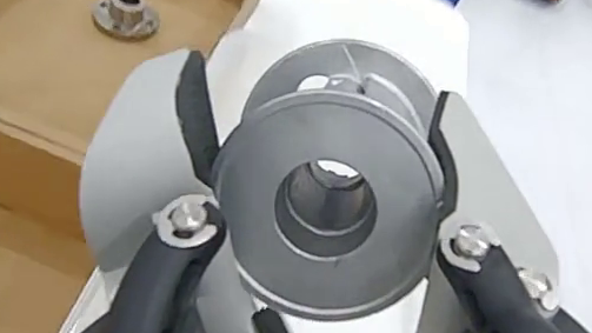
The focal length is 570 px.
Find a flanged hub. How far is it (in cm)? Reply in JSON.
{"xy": [121, 20], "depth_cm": 47.5}
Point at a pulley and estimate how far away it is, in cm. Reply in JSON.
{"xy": [327, 206], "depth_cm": 11.8}
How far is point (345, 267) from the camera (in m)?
0.111
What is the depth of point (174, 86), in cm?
11.2
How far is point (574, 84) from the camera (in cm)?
221.5
